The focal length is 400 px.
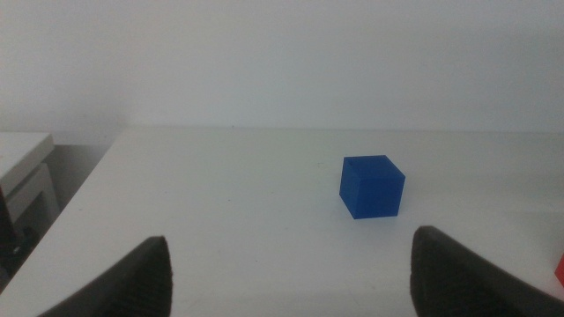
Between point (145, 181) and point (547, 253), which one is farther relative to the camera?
point (145, 181)

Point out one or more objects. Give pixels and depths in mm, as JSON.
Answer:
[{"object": "blue cube", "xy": [372, 186], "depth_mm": 422}]

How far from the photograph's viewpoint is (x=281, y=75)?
2.063 ft

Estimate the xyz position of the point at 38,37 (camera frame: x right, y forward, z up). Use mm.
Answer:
(-358, 589, 179)

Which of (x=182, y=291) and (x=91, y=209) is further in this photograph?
(x=91, y=209)

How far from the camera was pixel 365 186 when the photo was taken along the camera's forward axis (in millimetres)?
421

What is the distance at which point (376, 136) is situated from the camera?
65.7cm

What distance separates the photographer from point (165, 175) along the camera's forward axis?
20.62 inches

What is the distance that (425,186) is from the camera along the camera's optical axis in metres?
0.52

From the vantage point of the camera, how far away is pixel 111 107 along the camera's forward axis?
64.7 cm

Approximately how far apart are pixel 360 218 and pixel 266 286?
0.15 meters

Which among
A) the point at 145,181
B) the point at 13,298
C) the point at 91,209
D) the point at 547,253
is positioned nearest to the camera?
the point at 13,298

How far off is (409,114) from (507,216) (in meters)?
0.25

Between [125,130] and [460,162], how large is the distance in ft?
1.71

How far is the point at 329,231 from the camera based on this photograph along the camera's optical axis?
16.81 inches

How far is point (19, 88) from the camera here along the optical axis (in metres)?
0.63

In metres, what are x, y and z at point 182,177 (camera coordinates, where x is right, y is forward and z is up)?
(-0.129, 0.520, -0.025)

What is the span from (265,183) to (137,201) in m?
0.15
